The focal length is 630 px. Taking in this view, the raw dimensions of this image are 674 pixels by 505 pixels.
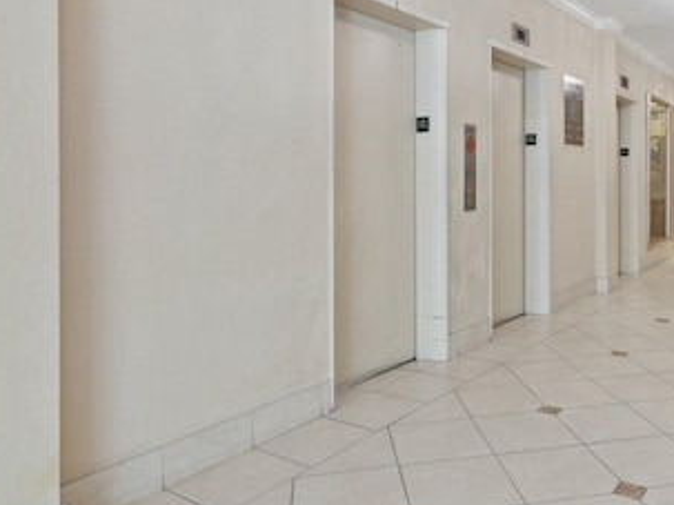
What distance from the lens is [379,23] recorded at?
13.4 feet

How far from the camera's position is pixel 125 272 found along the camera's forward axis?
271 cm

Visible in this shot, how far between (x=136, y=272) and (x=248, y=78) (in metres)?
1.01

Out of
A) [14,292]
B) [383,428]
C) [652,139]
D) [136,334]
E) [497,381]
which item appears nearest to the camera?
[14,292]

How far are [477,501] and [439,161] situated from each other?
7.97 feet

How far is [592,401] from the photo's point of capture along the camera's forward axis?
138 inches

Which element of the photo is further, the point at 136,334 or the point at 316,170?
the point at 316,170

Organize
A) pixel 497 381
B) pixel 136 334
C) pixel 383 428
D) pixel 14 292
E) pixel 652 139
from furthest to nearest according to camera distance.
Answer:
pixel 652 139 > pixel 497 381 > pixel 383 428 > pixel 136 334 > pixel 14 292

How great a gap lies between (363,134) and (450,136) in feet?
2.33

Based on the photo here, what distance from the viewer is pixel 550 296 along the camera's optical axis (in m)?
5.81

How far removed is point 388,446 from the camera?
3.15 m

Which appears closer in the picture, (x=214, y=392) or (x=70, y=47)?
(x=70, y=47)

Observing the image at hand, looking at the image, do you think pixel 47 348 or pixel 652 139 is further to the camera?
pixel 652 139

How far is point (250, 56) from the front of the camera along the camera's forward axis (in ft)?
10.0

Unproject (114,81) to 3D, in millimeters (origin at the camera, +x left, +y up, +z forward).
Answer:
(833, 679, 2616)

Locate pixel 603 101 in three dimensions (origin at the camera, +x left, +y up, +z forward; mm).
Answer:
(-3027, 1711, 6558)

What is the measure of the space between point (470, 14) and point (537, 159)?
172 centimetres

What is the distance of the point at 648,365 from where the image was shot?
408cm

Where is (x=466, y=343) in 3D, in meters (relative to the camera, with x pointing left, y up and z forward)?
(-0.99, -0.68, 4.72)

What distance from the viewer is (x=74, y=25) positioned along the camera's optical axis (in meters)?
2.49

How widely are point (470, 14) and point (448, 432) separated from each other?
302 centimetres

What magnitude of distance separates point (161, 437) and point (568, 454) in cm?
178

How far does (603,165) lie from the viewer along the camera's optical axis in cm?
656
